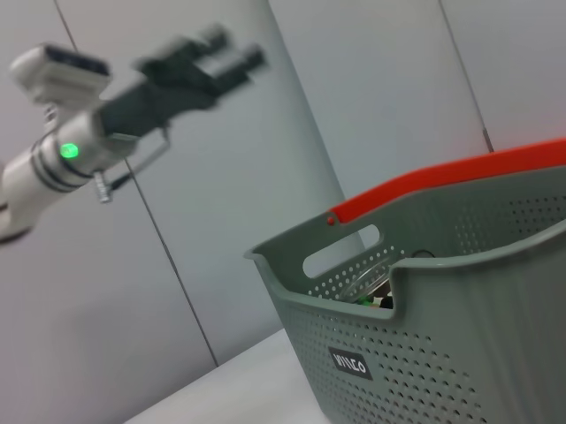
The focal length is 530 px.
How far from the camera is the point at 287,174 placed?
3.139ft

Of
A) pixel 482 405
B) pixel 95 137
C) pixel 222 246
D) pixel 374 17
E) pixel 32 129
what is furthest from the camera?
pixel 222 246

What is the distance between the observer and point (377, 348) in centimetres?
37.6

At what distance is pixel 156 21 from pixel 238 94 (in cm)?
17.1

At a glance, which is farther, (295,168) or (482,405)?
(295,168)

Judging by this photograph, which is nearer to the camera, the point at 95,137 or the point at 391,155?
the point at 95,137

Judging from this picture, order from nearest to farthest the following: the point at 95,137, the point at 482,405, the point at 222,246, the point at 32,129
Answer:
the point at 482,405 → the point at 95,137 → the point at 32,129 → the point at 222,246

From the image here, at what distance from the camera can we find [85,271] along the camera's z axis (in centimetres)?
80.7

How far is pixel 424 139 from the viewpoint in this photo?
67.7cm

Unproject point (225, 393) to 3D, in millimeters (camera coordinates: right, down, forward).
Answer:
(-86, 245, 732)

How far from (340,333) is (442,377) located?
103 mm

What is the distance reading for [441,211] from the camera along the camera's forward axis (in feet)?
2.090

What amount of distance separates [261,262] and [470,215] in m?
0.254

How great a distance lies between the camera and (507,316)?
10.77 inches

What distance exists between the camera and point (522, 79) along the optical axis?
1.672 ft

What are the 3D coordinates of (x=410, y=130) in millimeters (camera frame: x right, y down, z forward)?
(158, -108, 694)

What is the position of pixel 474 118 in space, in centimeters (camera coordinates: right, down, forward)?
(20.2, -10.3, 58.5)

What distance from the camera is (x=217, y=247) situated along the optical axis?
0.897m

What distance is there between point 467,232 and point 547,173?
13.0 centimetres

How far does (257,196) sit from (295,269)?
34.8 centimetres

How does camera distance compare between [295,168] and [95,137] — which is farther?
[295,168]

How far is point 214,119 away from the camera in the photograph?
902mm

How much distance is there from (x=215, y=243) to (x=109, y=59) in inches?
13.08
